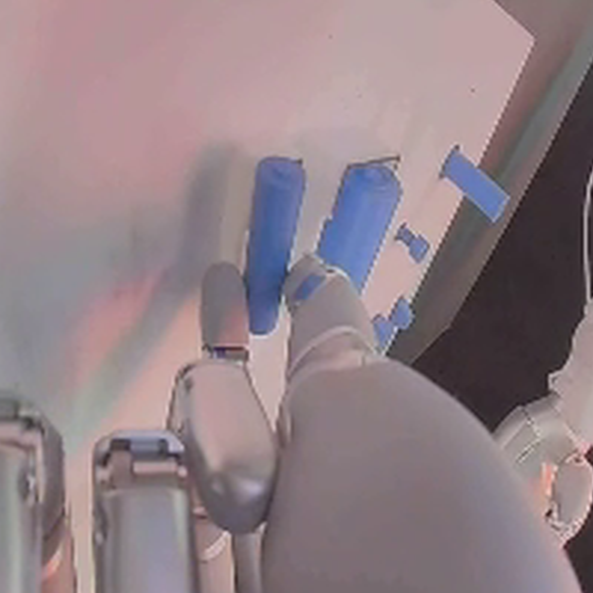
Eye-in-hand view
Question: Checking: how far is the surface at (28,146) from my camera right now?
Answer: approx. 7.4 centimeters

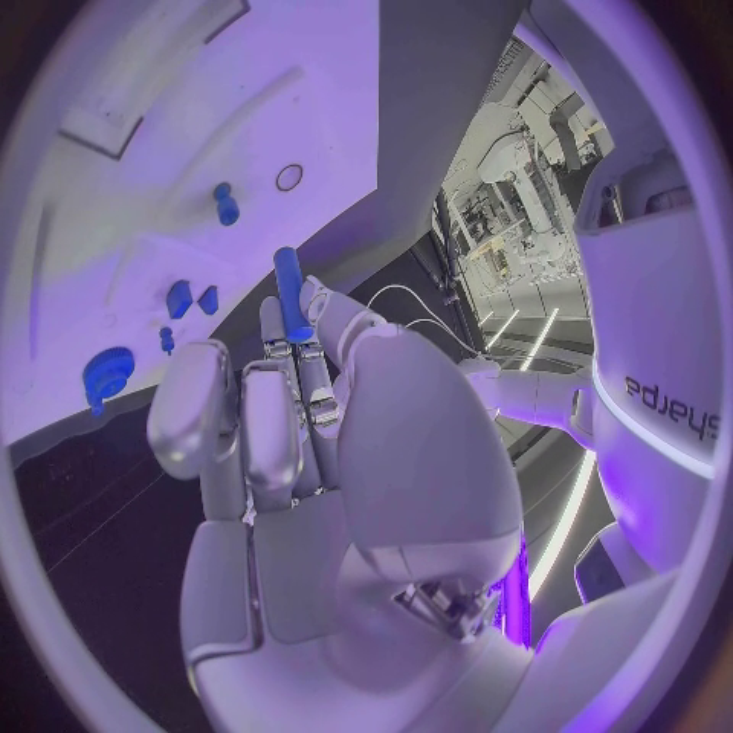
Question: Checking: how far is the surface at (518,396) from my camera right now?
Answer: approx. 35.3 centimeters

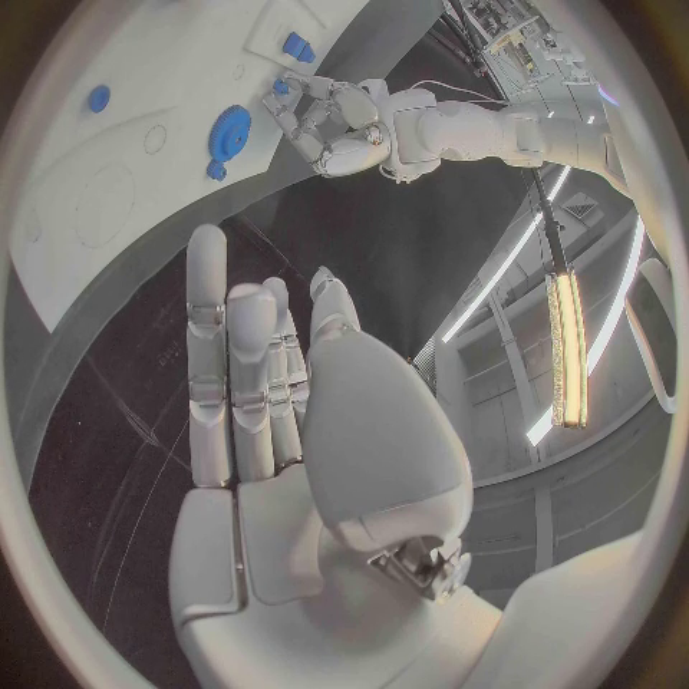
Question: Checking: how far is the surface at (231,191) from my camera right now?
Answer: approx. 26.3 centimeters

